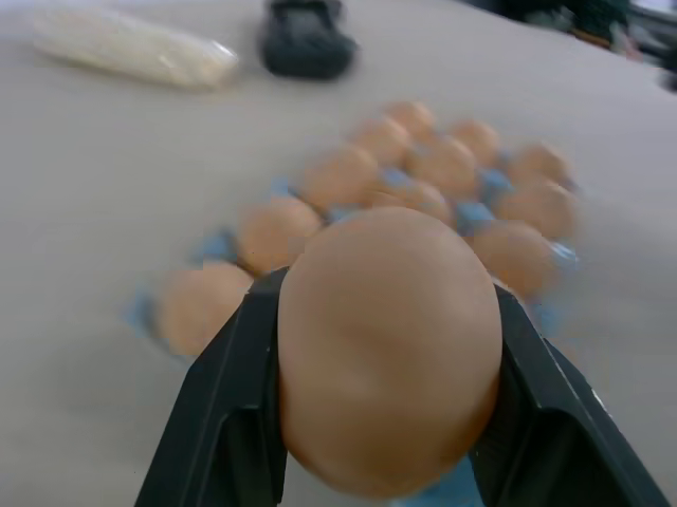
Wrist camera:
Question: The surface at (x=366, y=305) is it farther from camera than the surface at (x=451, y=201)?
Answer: No.

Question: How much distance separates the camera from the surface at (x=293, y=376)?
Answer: 6.3 cm.

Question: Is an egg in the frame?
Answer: Yes.

